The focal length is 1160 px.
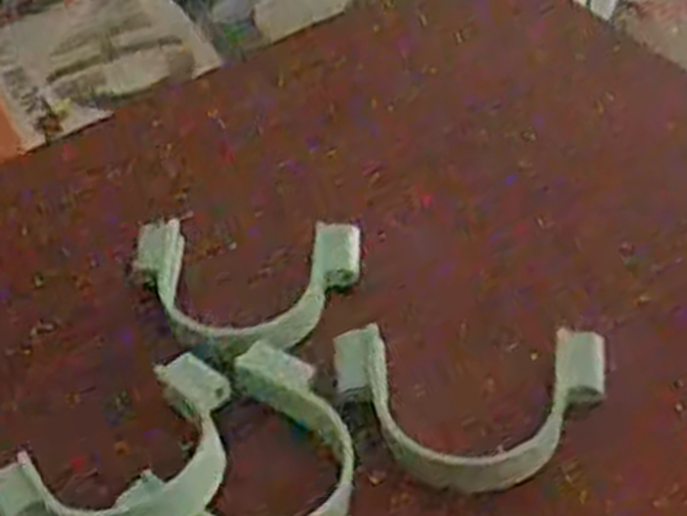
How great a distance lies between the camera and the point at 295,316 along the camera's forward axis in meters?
0.579

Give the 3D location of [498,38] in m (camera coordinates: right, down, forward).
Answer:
(0.134, -0.189, 0.995)

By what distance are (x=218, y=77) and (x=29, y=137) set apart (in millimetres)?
175

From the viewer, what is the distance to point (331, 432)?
0.520 metres

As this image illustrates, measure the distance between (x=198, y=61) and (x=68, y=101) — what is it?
12.7cm

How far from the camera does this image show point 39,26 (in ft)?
3.701

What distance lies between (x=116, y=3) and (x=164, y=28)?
0.197 feet

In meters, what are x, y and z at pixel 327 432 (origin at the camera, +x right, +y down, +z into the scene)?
(-0.007, 0.078, 0.521)

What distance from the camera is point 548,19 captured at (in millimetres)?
974

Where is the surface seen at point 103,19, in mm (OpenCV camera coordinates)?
(-223, -222, 1080)

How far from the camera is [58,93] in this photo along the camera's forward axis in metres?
1.046

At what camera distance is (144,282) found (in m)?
0.592

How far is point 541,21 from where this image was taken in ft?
3.205

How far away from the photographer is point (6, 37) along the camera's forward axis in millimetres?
1121

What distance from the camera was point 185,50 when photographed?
3.568 feet
